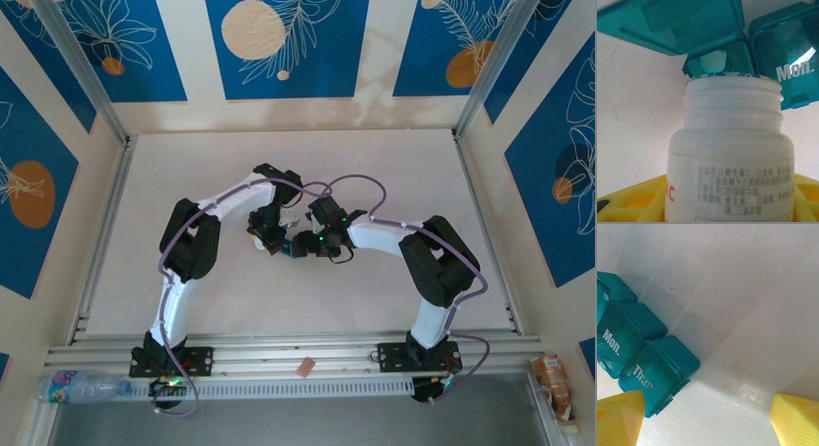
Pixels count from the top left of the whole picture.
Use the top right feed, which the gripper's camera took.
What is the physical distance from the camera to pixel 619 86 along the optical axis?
0.106m

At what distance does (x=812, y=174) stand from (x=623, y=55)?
16.9 cm

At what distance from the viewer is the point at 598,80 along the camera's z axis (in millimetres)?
105

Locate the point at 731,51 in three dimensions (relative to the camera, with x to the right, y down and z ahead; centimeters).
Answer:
(1.0, -2.4, 7.3)

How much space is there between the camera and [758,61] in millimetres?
77

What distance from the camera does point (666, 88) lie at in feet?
0.346

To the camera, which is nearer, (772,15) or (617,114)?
(772,15)

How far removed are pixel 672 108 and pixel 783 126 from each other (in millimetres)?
74

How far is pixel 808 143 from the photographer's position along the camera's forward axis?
12.9 centimetres

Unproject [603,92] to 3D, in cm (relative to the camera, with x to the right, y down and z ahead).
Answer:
(-6.0, -1.1, 10.9)

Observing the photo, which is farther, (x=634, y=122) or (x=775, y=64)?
(x=634, y=122)

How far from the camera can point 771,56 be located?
0.244 feet

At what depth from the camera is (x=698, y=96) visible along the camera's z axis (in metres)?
0.062

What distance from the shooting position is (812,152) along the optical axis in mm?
135

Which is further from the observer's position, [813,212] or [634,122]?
[634,122]

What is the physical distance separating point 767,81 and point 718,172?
3.3cm

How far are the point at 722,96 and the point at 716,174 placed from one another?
0.079ft
